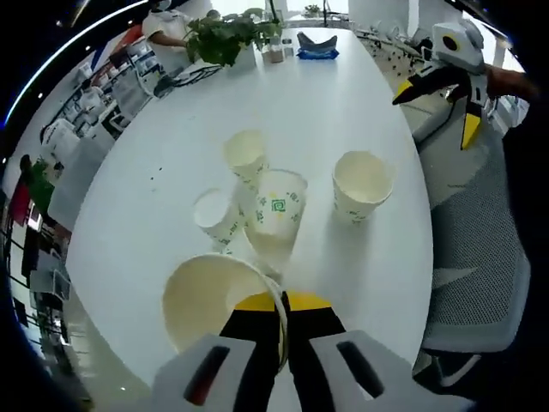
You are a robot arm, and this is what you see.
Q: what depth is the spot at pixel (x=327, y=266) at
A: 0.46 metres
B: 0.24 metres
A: B
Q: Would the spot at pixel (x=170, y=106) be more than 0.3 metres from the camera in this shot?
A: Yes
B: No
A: A
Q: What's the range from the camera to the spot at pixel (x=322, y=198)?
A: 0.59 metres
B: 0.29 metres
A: B
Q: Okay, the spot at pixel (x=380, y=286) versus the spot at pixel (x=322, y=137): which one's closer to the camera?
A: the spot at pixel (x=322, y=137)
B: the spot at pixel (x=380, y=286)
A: B
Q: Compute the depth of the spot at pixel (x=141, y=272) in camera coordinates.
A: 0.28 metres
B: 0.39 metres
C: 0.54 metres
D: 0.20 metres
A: A
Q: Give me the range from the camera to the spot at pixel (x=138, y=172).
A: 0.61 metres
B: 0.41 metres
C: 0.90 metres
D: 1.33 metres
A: B
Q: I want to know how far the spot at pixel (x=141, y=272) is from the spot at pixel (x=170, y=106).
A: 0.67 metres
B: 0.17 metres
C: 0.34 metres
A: A
